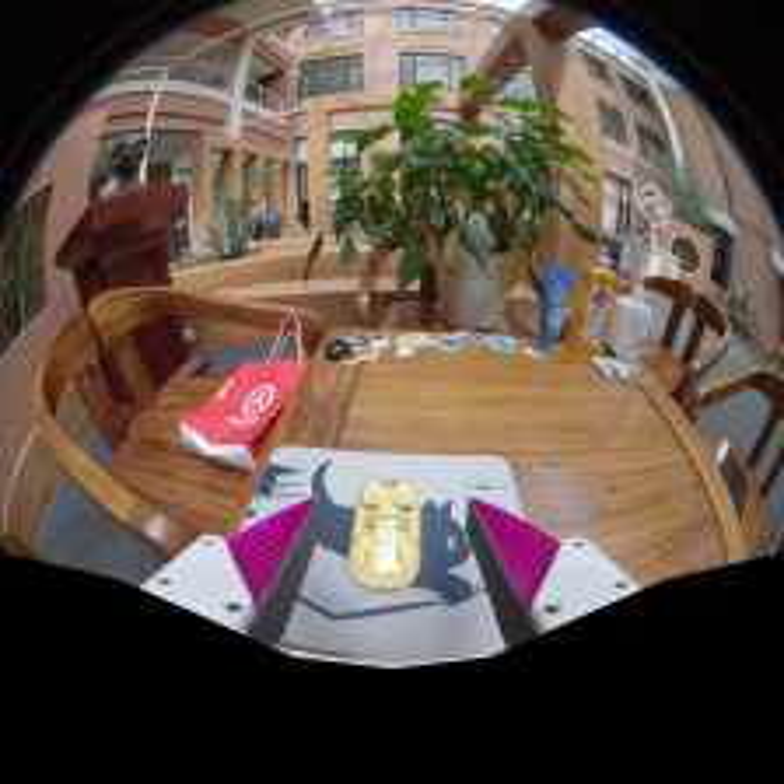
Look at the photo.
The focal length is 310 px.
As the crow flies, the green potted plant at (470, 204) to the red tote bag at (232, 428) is 0.87 meters.
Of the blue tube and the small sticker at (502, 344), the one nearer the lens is the blue tube.
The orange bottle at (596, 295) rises 0.16 meters from the table.
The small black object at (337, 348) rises 0.02 meters from the table.
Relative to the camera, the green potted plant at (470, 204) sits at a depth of 0.77 meters.
